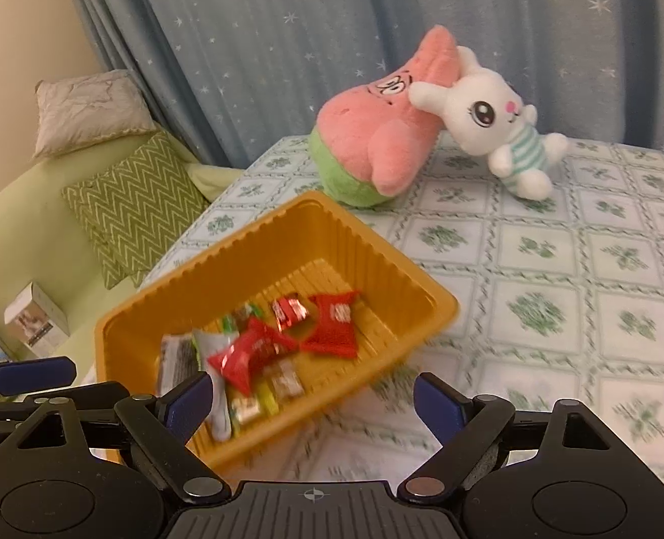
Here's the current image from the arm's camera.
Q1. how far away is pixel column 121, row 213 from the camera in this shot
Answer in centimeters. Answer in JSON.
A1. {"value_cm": 101.7}

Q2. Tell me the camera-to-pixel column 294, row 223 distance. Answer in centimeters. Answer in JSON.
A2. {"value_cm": 38.0}

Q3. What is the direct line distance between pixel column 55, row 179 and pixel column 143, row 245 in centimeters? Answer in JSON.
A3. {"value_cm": 39.7}

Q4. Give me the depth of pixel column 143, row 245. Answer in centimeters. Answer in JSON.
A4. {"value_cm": 105.9}

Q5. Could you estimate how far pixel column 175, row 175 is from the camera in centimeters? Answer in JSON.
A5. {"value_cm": 113.5}

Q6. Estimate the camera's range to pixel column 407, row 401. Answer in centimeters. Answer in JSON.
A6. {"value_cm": 27.1}

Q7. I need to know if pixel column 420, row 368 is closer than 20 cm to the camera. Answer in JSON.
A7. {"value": false}

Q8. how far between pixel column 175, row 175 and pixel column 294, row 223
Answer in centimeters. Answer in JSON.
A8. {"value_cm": 92.5}

